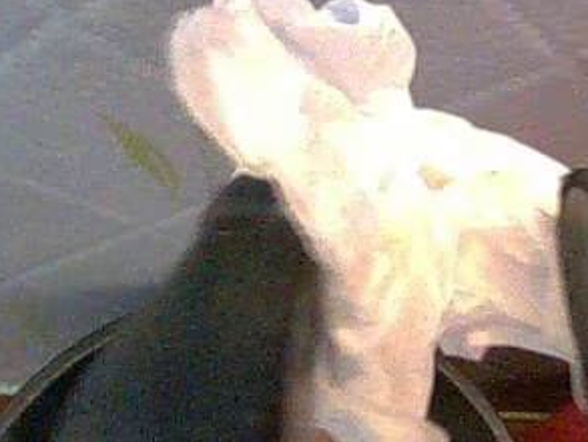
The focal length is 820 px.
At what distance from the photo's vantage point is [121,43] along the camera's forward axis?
23.1cm

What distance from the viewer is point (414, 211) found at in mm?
97

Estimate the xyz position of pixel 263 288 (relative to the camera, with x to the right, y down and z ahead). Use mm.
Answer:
(-2, 5, 70)

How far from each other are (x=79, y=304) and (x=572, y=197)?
403 millimetres

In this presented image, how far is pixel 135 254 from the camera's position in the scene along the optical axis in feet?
1.266

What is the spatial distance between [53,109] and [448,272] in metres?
0.195

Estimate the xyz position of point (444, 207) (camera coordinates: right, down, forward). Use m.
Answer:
(0.019, -0.002, 0.101)

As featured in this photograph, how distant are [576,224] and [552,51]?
5.75 inches

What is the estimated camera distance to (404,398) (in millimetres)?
101

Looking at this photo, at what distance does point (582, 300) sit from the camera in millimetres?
88

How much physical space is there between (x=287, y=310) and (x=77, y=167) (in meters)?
0.248

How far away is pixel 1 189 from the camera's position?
327 millimetres

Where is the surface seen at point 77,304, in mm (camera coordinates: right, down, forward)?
(-114, 43, 463)

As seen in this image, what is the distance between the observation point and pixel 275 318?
68 mm

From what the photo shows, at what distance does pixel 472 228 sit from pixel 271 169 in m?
0.035

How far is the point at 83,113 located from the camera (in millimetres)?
268

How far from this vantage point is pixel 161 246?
373 mm

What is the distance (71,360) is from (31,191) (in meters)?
0.139
